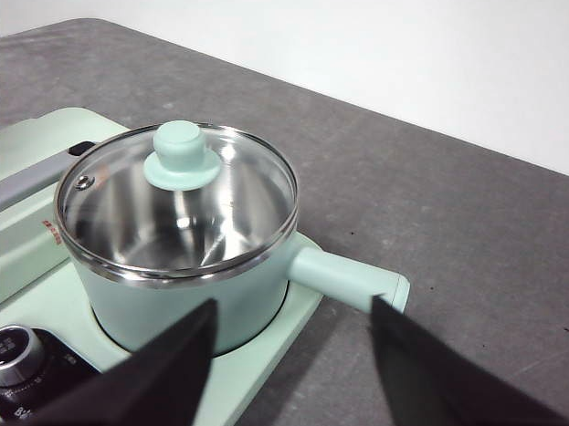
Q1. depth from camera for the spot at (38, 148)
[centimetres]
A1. about 40.0 cm

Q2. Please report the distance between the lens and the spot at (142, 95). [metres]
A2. about 0.679 m

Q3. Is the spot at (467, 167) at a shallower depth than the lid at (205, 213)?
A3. nope

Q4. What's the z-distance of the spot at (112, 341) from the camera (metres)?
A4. about 0.289 m

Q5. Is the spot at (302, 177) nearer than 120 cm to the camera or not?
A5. yep

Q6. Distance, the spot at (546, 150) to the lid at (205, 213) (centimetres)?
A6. about 54.1 cm

